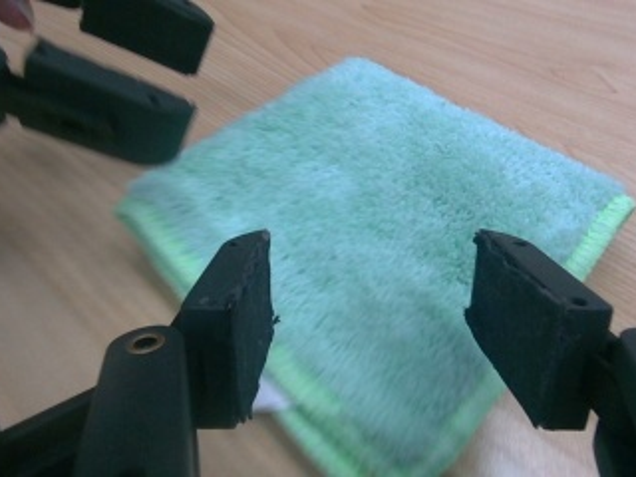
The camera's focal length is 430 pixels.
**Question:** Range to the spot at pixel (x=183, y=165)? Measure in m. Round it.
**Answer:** 0.15

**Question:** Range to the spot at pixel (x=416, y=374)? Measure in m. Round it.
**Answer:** 0.11

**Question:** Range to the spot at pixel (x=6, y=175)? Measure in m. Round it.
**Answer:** 0.20

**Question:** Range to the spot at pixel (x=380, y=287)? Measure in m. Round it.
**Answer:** 0.13

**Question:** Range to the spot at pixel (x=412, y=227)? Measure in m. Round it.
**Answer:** 0.14

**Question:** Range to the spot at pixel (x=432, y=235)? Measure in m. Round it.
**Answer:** 0.14

